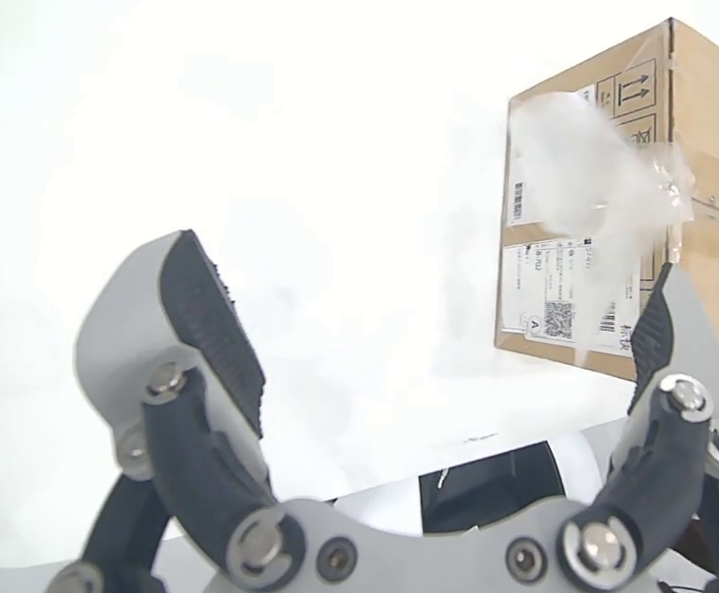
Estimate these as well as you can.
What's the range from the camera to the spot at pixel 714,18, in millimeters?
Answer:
Somewhere near 525 millimeters.
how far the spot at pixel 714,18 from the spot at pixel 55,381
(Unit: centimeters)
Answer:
It's about 85.5 centimeters.
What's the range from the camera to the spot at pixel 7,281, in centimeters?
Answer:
I'd estimate 26.2 centimeters.
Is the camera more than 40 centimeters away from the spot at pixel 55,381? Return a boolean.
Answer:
False
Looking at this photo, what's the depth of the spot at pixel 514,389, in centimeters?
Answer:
Looks like 40.7 centimeters.
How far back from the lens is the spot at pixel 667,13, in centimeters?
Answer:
Depth: 48.0 centimeters.
